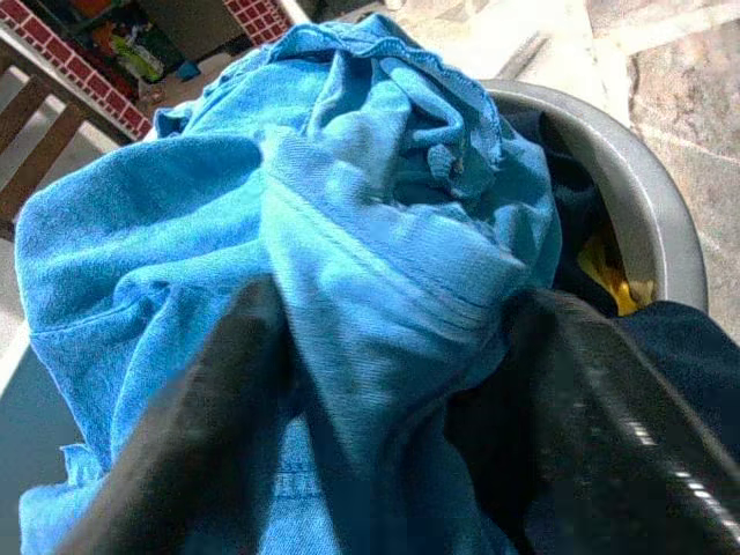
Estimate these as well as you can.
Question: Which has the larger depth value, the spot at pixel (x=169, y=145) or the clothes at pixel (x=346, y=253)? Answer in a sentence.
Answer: Comparing the clothes at pixel (x=346, y=253) and the spot at pixel (x=169, y=145), the more distant object is the spot at pixel (x=169, y=145).

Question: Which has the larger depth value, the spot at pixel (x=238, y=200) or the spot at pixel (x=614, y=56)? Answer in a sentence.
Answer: Comparing the spot at pixel (x=614, y=56) and the spot at pixel (x=238, y=200), the more distant object is the spot at pixel (x=614, y=56).

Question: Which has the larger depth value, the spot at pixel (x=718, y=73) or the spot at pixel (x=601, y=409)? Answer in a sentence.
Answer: Comparing the spot at pixel (x=601, y=409) and the spot at pixel (x=718, y=73), the more distant object is the spot at pixel (x=718, y=73).

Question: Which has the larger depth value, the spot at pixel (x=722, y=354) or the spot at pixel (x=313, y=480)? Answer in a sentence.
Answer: Comparing the spot at pixel (x=313, y=480) and the spot at pixel (x=722, y=354), the more distant object is the spot at pixel (x=722, y=354).

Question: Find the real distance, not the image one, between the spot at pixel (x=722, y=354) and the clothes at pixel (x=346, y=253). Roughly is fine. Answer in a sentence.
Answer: The straight-line distance between the spot at pixel (x=722, y=354) and the clothes at pixel (x=346, y=253) is 5 inches.

